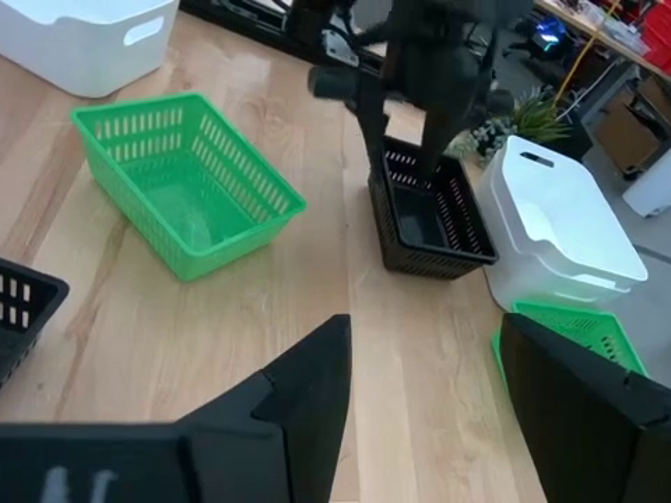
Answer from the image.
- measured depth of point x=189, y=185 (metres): 0.41
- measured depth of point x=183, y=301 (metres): 0.34
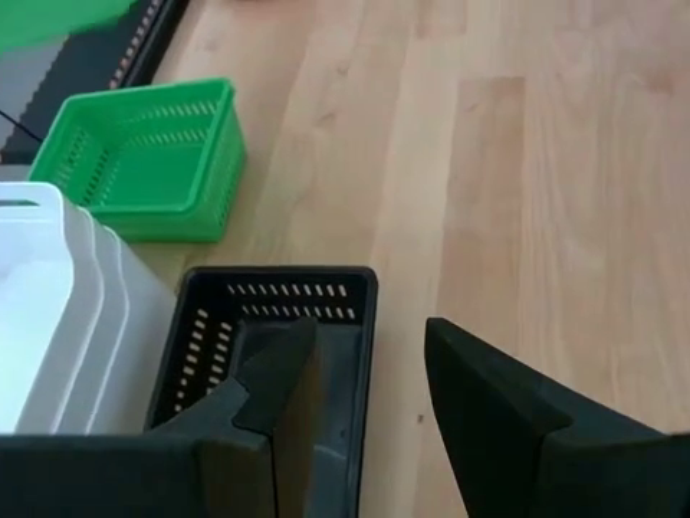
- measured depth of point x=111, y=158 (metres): 0.41
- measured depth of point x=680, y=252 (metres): 0.27
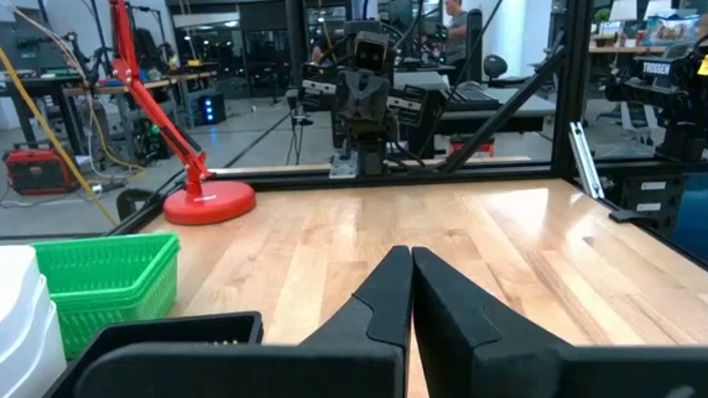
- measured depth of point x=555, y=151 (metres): 0.75
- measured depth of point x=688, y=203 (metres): 0.82
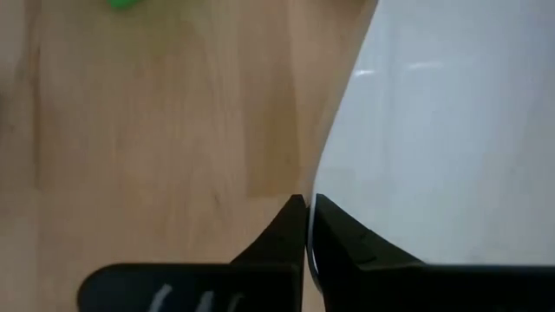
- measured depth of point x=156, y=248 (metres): 0.20
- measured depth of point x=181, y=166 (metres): 0.21
